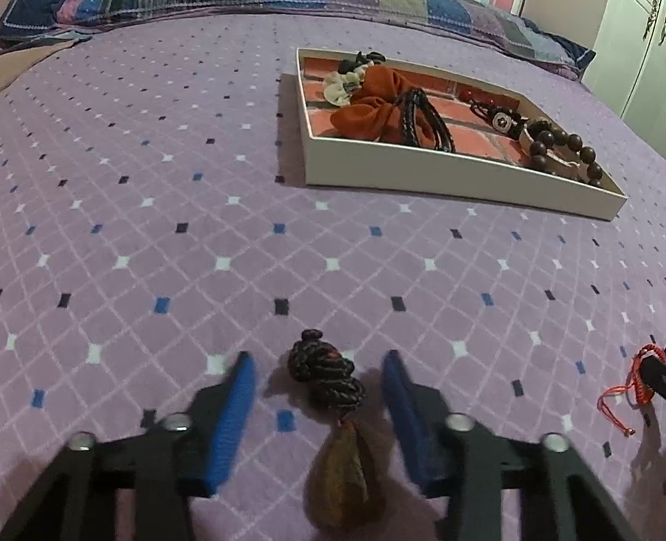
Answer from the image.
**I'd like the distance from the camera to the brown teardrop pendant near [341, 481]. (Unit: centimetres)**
About 9.3 centimeters.

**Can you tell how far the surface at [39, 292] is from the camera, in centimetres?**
It's roughly 12.4 centimeters from the lens.

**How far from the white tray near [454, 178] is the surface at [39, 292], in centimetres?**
They're about 26.0 centimeters apart.

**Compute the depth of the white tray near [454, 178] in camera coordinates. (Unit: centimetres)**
I'd estimate 21.7 centimeters.

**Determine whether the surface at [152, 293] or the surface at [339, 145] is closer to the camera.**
That would be the surface at [152, 293].

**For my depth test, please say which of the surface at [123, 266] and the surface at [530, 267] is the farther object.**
I think the surface at [530, 267].

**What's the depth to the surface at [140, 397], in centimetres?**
It's roughly 10.8 centimeters from the lens.

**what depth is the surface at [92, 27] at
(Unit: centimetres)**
Maybe 60.7 centimeters.

